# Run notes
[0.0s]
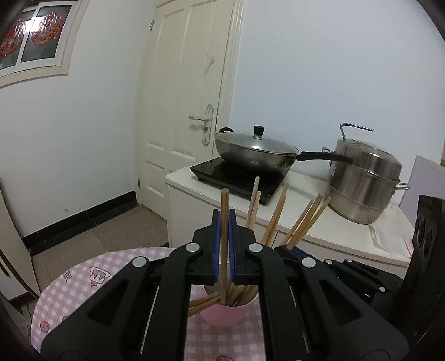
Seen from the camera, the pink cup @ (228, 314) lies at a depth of 0.162 metres.
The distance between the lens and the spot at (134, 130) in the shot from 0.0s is 1.377 metres.
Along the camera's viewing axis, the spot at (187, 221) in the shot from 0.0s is 0.547 metres out.
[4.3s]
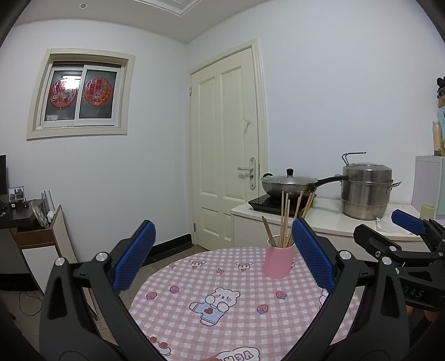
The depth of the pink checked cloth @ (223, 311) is 0.286 metres.
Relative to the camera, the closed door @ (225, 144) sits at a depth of 1.467 metres.
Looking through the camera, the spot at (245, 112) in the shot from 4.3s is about 1.295 metres away.
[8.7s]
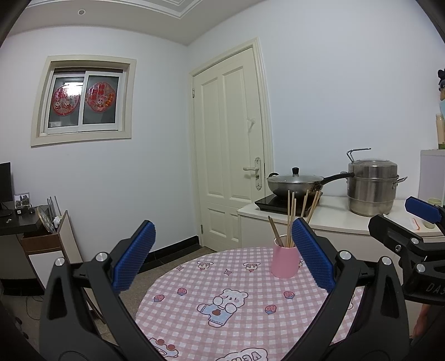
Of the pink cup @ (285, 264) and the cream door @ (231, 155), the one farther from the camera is the cream door.
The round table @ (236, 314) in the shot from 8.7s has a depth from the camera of 0.278 metres.
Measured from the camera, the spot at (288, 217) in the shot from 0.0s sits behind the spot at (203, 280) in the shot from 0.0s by 0.356 metres.
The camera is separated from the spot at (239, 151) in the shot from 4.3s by 1.368 metres.
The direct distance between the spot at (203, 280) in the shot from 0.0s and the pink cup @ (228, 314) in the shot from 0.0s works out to 0.167 metres.
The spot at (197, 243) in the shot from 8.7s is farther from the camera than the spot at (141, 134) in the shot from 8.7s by 0.445 metres.
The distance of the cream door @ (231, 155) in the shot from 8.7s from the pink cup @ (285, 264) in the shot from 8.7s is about 1.155 metres.
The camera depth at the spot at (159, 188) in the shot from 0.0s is 1.385 metres.
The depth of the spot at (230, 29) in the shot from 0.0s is 0.740 metres.
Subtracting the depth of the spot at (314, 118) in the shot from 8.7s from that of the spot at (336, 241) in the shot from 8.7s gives -0.446 metres.
